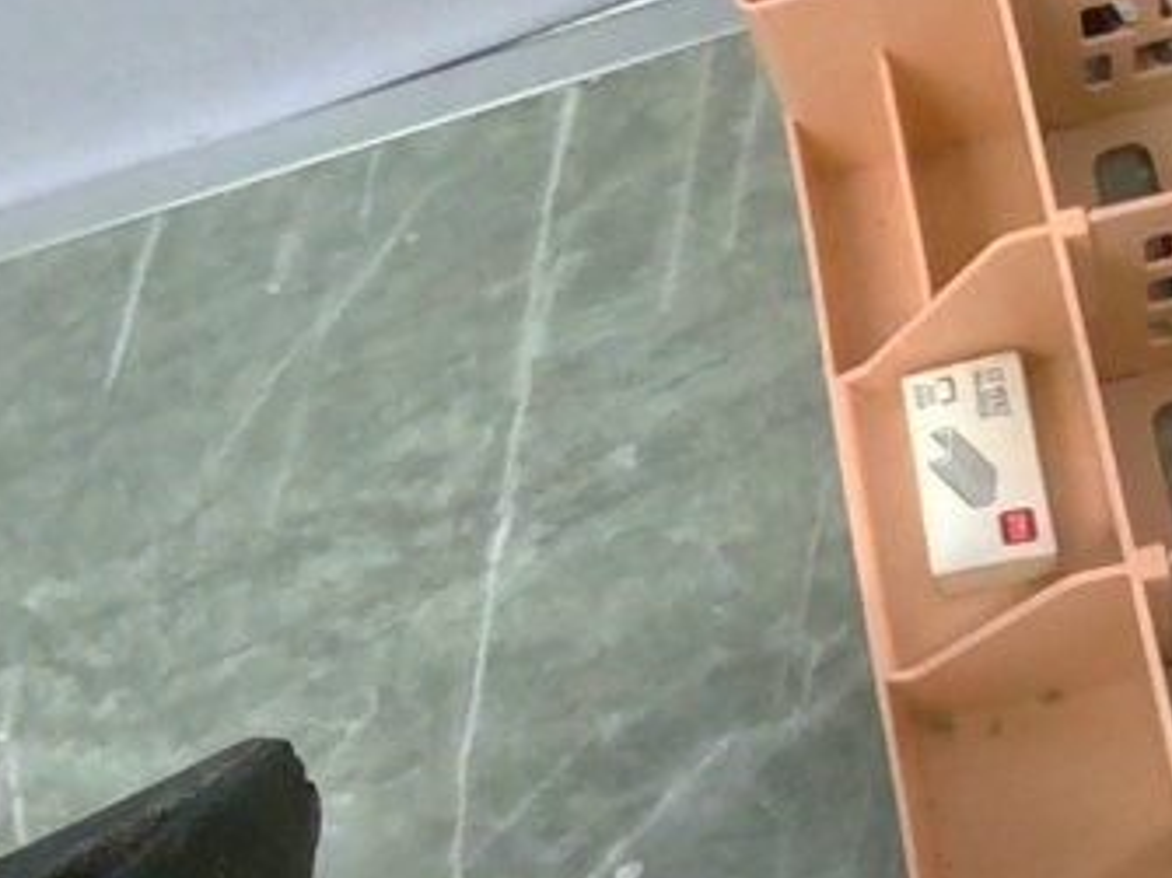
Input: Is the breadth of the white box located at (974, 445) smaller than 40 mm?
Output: yep
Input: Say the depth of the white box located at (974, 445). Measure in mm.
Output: around 371 mm
